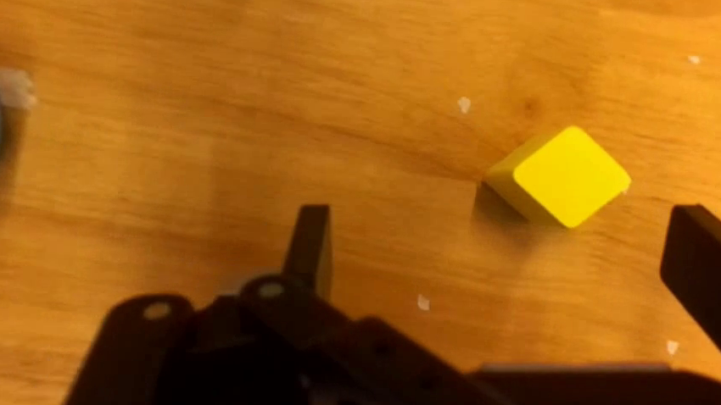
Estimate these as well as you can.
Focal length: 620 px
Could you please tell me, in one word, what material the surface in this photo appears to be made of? Wood
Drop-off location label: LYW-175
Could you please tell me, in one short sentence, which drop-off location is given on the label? The drop-off location is LYW-175.
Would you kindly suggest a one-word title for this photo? Reaching
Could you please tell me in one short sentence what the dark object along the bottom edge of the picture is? It is part of a dark robotic gripper.
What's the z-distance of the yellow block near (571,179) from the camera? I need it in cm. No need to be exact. 21 centimetres
